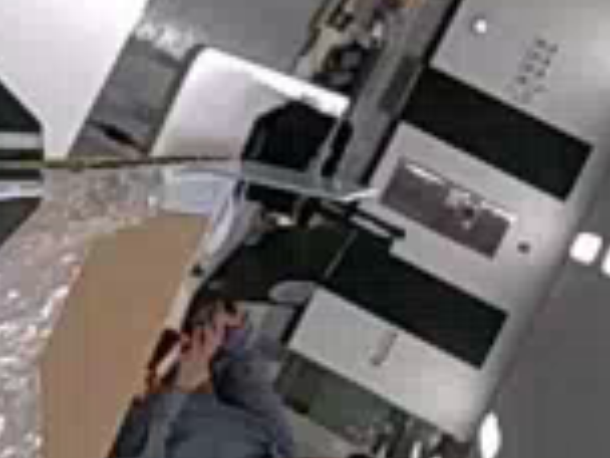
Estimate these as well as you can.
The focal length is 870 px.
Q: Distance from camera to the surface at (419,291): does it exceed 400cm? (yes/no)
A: Yes.
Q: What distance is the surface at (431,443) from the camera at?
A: Approximately 867cm.
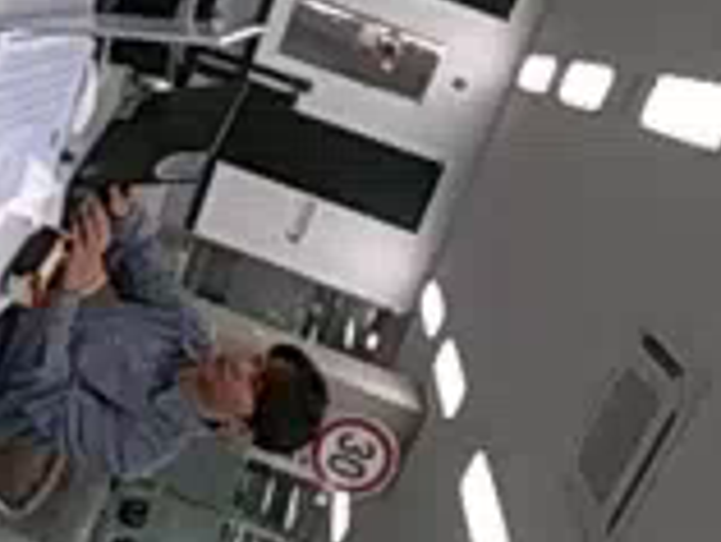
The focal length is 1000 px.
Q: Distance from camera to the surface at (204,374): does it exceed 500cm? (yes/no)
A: No.
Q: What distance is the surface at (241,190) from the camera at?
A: Approximately 865cm.
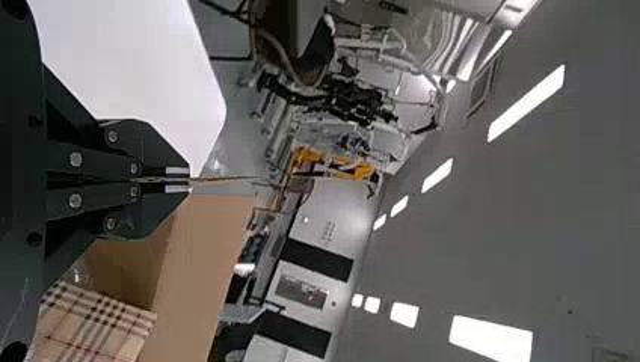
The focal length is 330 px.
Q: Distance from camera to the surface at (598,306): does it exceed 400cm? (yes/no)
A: No.
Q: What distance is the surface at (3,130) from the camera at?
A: Approximately 9cm.
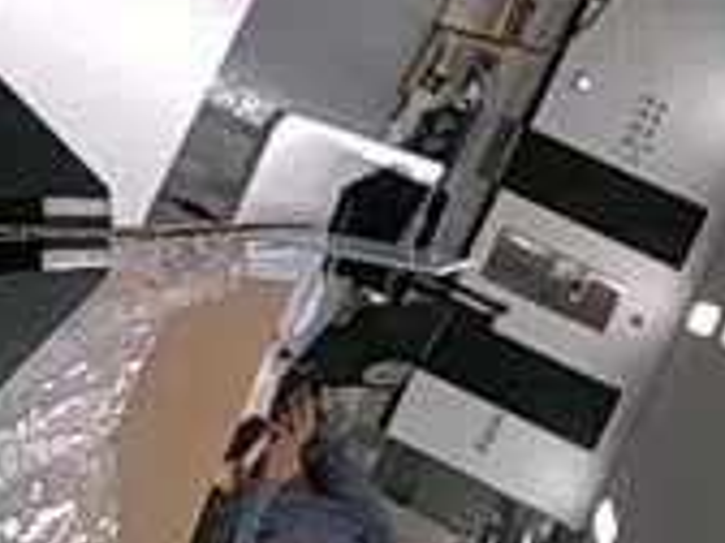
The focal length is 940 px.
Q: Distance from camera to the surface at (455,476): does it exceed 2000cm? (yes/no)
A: No.
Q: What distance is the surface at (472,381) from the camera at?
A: Approximately 836cm.
